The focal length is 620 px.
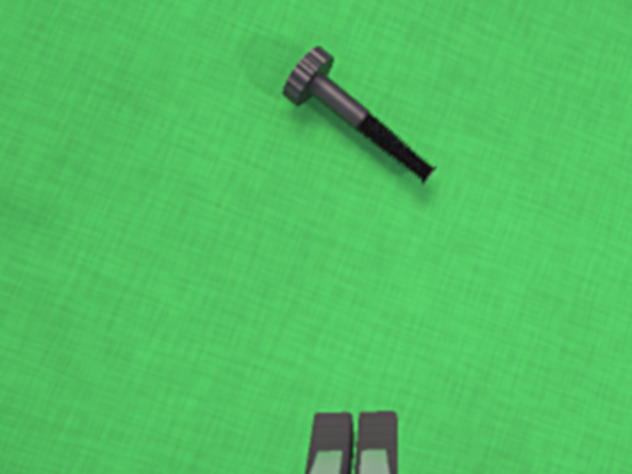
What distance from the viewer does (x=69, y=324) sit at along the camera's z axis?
0.197 meters

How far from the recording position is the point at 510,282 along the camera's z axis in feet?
0.655

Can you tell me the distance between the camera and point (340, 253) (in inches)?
7.90

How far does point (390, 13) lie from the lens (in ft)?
0.693

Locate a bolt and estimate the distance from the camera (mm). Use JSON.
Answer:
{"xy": [349, 110], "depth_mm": 193}

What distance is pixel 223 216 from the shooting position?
202 mm

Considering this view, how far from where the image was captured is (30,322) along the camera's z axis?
0.648 ft

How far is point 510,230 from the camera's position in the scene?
0.202m
